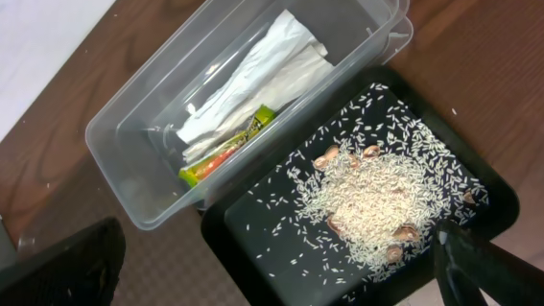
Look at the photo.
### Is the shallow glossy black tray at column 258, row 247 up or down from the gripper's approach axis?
Go down.

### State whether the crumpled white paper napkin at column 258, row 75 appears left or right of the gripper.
Confirmed: left.

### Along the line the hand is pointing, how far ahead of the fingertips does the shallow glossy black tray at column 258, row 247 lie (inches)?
8.1in more.

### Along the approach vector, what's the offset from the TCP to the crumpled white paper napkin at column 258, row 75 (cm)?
That'd be 28.1cm.

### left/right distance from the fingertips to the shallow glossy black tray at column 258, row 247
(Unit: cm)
It comes to 1.9cm left.

